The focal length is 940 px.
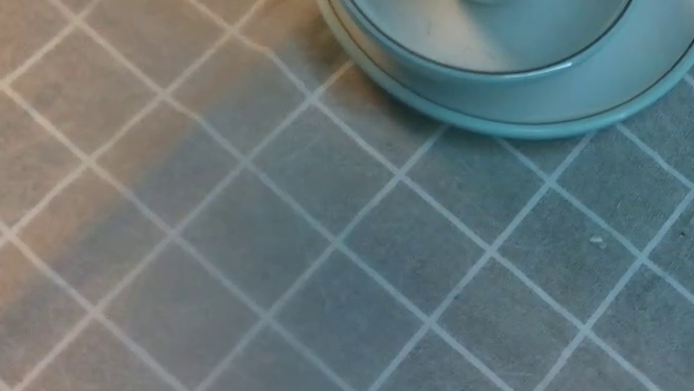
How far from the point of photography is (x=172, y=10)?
0.41m

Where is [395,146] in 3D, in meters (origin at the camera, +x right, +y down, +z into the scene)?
(0.020, -0.020, 0.391)

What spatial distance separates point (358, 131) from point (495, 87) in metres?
0.06

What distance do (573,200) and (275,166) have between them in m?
0.12

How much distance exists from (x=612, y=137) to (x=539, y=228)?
5.2cm

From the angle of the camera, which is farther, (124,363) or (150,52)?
(150,52)

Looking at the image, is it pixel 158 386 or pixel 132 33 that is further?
pixel 132 33

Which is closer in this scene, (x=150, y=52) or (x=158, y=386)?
(x=158, y=386)

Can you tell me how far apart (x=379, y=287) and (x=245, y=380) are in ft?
0.20

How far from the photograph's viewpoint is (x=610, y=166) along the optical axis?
38.8cm

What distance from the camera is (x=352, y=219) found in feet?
1.25

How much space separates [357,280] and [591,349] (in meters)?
0.10

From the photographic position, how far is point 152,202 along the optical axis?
38.5 cm

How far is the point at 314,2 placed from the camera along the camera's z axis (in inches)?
16.16

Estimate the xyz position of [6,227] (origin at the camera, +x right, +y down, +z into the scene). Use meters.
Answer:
(-0.128, 0.012, 0.383)

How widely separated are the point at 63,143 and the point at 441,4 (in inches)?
6.33

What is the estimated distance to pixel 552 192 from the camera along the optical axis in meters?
0.39

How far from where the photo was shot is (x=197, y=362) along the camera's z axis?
1.204 feet

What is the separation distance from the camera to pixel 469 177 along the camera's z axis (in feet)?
1.27

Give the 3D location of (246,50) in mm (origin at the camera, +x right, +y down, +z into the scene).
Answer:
(-42, -61, 404)

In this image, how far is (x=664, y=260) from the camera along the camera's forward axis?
1.236 feet
